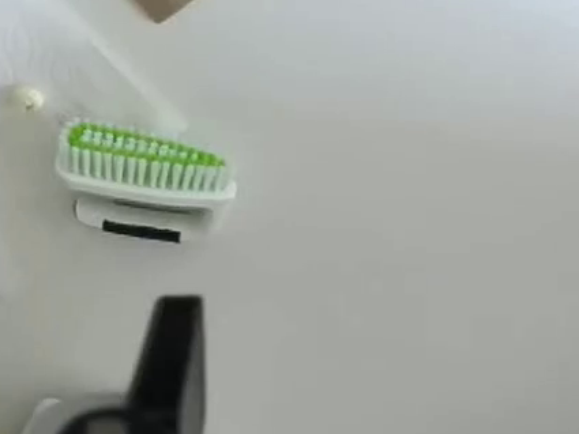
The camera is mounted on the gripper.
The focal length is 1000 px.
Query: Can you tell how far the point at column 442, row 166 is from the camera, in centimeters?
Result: 59.3 cm.
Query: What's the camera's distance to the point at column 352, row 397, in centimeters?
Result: 66.8 cm.
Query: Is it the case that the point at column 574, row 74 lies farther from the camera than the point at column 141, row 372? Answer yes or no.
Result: yes
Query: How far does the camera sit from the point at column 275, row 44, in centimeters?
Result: It's roughly 56.8 cm from the lens.
